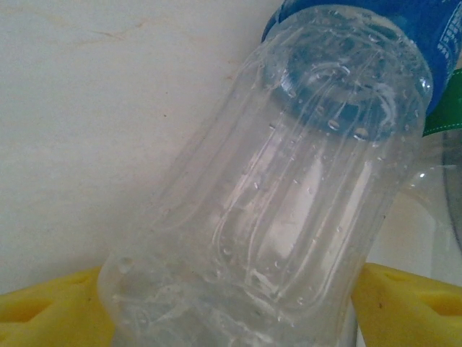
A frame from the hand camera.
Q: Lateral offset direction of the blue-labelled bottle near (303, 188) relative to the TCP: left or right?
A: right
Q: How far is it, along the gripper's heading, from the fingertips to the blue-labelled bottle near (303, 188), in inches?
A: 1.1 inches
